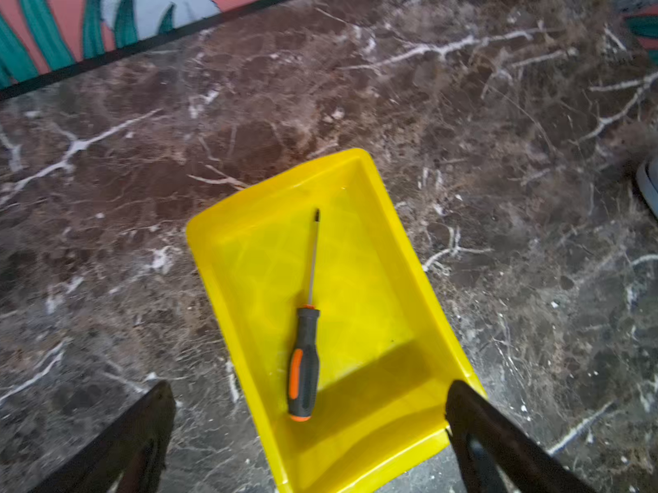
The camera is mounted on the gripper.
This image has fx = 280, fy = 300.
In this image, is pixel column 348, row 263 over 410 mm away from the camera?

no

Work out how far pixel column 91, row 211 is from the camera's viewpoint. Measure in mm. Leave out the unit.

290

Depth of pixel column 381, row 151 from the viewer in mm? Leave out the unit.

346

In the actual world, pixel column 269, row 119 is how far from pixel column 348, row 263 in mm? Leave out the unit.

191

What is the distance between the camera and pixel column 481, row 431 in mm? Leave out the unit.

81

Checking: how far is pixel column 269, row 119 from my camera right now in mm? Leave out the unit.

334

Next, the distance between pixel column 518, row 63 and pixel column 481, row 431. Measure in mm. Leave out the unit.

473

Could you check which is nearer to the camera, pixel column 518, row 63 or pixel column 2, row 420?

pixel column 2, row 420

